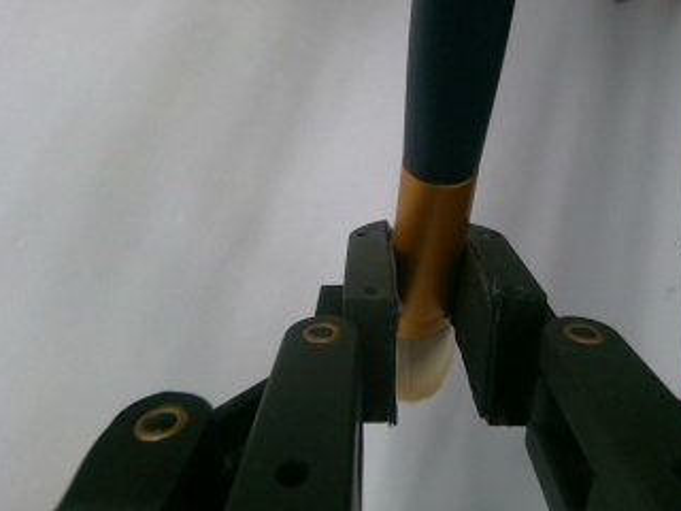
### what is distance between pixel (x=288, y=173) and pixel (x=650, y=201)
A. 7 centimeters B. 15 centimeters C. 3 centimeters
B

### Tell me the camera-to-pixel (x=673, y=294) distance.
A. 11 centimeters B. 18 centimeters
B

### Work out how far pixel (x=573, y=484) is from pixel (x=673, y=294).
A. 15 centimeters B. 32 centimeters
A

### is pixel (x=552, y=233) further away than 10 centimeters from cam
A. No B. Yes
B

